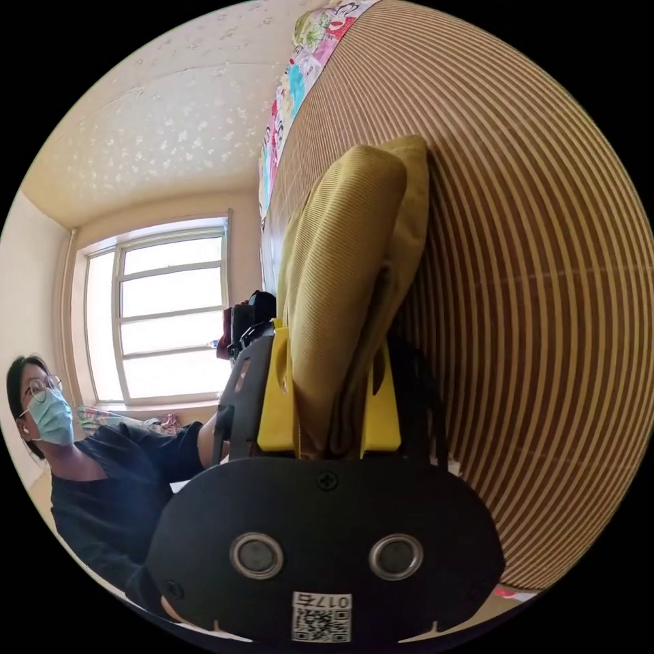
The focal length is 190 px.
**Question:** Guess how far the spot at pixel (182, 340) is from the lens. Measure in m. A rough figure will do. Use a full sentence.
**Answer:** The range from the camera to the spot at pixel (182, 340) is 1.6 m.

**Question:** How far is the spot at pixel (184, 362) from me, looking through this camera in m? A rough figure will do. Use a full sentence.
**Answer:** In this image, the depth of the spot at pixel (184, 362) is roughly 1.6 m.

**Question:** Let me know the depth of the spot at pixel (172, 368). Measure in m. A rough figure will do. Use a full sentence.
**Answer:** The range from the camera to the spot at pixel (172, 368) is 1.5 m.

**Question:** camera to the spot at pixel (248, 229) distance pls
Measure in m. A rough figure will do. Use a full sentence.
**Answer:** Judging by eye, the spot at pixel (248, 229) is 1.6 m from the camera.

